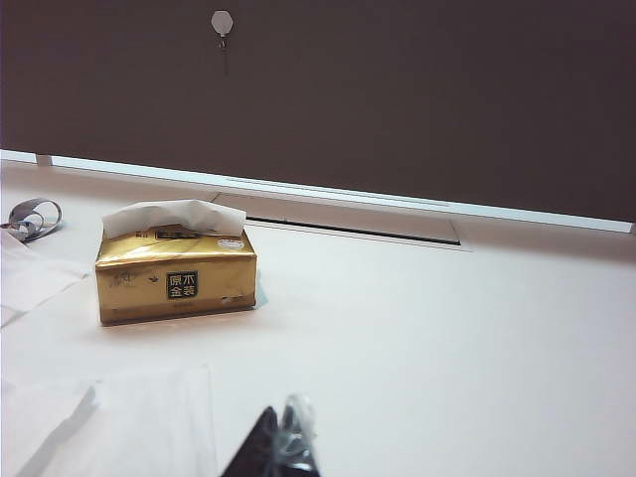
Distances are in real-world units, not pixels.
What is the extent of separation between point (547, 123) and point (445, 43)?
19.3 centimetres

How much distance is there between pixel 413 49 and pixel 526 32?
151mm

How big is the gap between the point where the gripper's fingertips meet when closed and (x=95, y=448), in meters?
0.244

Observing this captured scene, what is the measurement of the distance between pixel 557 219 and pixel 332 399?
57.4 cm

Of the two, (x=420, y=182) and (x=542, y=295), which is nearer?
(x=542, y=295)

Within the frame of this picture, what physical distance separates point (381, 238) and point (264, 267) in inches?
7.23

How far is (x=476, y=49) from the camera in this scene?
63.4 centimetres

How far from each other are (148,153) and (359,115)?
0.348m

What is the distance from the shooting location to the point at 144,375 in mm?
342

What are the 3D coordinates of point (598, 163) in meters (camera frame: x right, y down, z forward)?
(0.417, -0.112, 0.689)

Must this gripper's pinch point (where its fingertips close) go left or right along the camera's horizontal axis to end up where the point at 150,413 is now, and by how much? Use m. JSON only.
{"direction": "left", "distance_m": 0.109}

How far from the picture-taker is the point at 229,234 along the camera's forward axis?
44.0 centimetres

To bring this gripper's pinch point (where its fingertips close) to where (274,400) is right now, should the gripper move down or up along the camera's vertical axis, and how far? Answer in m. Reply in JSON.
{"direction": "down", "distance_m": 0.083}

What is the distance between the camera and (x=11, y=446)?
27.4cm

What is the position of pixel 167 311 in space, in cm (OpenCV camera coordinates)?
(-14.0, 6.7, 40.7)

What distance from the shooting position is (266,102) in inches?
27.19

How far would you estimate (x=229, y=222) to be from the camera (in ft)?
1.435

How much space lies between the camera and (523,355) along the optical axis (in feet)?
1.344

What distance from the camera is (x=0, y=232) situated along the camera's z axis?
0.482 meters

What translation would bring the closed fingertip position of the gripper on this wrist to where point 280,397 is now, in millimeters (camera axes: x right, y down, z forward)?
(-23, 82, 239)

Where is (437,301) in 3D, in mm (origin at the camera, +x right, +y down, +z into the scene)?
(122, 69, 484)

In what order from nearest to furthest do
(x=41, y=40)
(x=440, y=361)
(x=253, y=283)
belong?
(x=440, y=361)
(x=253, y=283)
(x=41, y=40)

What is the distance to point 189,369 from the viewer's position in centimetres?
35.2

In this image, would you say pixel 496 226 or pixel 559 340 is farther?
pixel 496 226

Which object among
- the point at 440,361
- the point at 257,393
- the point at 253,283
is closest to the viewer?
the point at 257,393

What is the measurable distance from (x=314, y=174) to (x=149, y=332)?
0.412m

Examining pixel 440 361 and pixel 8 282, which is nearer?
pixel 440 361
